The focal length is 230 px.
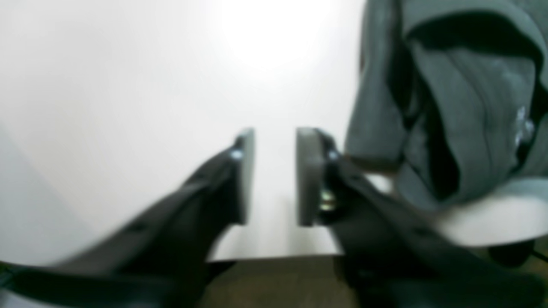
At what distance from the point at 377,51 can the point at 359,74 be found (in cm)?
2.7

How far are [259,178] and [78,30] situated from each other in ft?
0.580

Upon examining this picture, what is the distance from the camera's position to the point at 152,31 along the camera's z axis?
0.565 feet

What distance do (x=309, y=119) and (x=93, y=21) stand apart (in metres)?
0.177

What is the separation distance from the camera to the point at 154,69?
6.87 inches

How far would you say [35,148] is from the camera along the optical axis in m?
0.184

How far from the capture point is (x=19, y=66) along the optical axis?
0.580 feet

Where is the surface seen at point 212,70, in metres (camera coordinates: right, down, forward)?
(-0.050, -0.065, 0.175)

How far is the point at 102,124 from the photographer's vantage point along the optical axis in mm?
181

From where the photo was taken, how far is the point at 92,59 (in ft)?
0.573

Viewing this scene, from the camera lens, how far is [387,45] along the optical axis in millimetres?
146

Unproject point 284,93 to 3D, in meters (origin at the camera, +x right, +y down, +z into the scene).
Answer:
(0.005, -0.048, 0.177)

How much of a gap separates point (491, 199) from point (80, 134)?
1.071 ft

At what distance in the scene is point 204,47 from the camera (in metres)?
0.174

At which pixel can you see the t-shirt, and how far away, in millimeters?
(466,128), 132 millimeters
